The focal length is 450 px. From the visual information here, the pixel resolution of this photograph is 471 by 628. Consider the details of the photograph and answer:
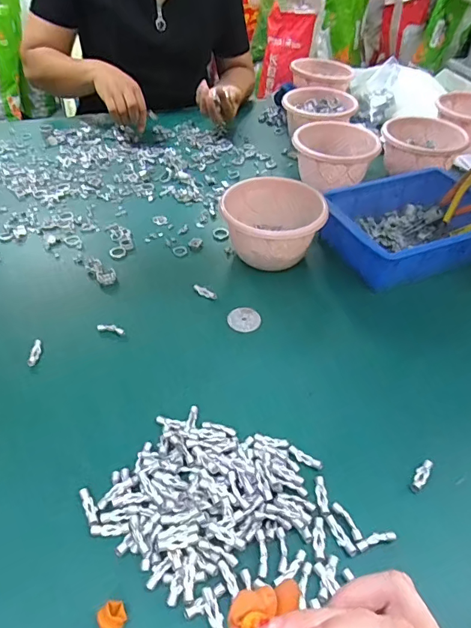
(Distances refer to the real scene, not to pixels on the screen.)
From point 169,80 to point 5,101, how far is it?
1873mm

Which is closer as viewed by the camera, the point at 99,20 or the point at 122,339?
the point at 122,339

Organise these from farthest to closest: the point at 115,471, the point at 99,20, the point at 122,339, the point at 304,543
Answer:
the point at 99,20, the point at 122,339, the point at 115,471, the point at 304,543

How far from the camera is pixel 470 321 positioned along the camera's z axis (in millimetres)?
573

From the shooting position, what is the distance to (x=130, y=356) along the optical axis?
536mm

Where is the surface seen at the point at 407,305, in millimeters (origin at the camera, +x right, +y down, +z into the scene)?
(233, -11, 605)

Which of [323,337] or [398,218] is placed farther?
[398,218]

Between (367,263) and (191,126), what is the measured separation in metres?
0.598

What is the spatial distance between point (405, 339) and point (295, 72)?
784 mm

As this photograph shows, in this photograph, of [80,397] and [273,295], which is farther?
[273,295]

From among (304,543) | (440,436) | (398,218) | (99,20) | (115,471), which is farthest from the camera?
(99,20)

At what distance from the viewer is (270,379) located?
0.530 metres

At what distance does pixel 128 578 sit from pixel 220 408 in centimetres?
18.2

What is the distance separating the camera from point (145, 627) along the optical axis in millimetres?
338

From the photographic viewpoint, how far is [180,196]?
79.9 centimetres

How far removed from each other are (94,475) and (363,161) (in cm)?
64.1

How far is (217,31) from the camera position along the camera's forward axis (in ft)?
3.477

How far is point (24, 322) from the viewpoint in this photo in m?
0.571

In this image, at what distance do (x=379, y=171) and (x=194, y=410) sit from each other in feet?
2.140

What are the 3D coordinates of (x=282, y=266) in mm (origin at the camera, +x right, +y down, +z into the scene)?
(68, -69, 643)

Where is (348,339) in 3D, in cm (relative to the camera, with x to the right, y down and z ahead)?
(14.7, 3.3, 58.1)

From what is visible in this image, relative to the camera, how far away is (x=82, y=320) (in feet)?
1.887

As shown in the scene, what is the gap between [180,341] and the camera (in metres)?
0.552
